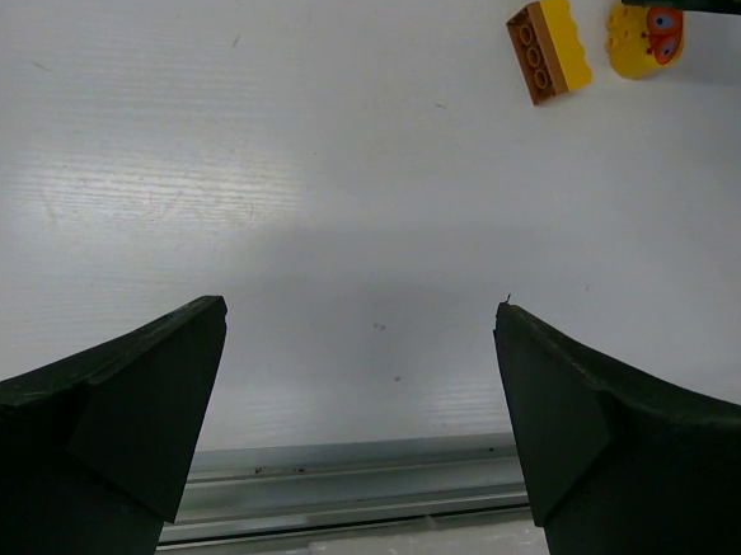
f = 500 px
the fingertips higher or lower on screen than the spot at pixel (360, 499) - higher
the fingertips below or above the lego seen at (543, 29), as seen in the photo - below
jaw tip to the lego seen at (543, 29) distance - 274 mm
